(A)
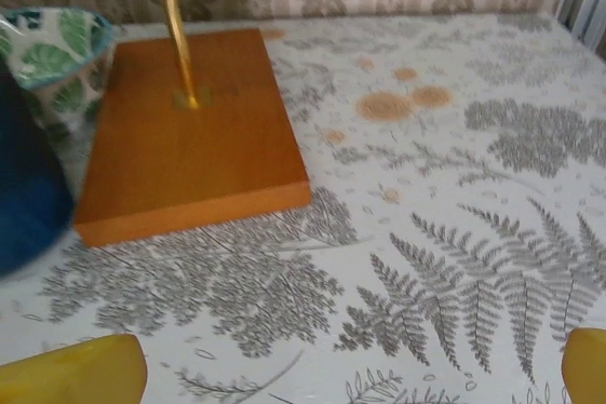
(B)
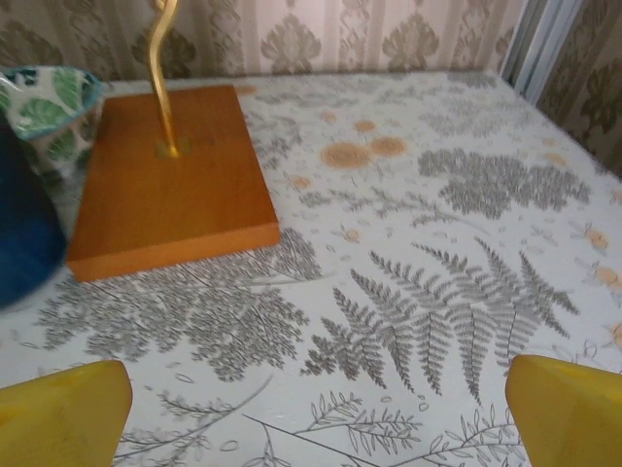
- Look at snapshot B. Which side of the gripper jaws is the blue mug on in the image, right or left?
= left
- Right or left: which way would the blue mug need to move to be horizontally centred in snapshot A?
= right
